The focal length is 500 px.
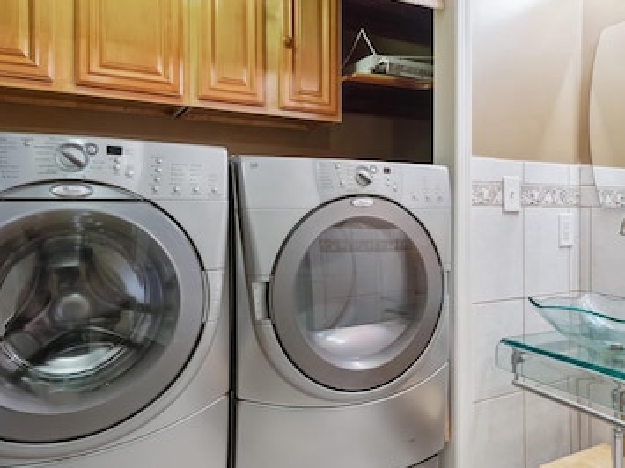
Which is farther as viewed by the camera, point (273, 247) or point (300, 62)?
point (300, 62)

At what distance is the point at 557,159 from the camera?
1.77m

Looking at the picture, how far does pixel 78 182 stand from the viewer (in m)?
1.16

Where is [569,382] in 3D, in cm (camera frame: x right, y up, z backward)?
(75, -43, -138)

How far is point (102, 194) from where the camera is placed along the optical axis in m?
1.17

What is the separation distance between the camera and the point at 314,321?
1421 millimetres

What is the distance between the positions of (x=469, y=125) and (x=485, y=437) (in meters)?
1.05

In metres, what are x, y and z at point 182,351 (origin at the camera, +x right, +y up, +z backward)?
(-0.29, -0.27, -1.26)

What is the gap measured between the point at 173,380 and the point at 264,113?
1.01m

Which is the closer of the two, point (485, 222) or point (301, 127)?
point (485, 222)

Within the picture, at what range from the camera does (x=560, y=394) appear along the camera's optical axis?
1.38m

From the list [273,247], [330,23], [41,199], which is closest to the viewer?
[41,199]

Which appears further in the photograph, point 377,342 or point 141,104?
point 141,104

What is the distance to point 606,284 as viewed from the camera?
1724 mm

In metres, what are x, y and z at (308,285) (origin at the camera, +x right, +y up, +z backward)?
(0.00, -0.14, -1.41)

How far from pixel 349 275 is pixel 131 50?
1016mm

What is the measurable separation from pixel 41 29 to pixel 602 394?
191 cm

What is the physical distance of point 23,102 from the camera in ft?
6.12

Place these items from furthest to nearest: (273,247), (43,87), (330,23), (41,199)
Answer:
(330,23)
(43,87)
(273,247)
(41,199)

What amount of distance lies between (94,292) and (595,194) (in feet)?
5.49

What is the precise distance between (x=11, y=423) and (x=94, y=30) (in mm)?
1138

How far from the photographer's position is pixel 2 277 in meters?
1.17

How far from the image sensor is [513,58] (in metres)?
1.66
